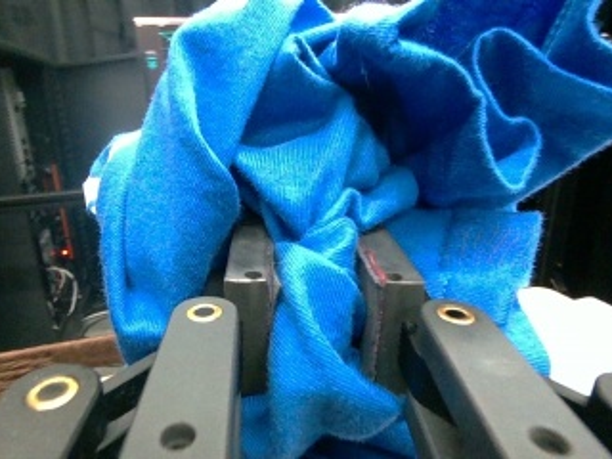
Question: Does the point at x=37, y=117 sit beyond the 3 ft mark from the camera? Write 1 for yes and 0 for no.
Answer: 1

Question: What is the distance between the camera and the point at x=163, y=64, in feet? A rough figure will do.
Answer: 4

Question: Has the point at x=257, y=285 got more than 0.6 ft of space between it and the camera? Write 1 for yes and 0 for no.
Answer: 0

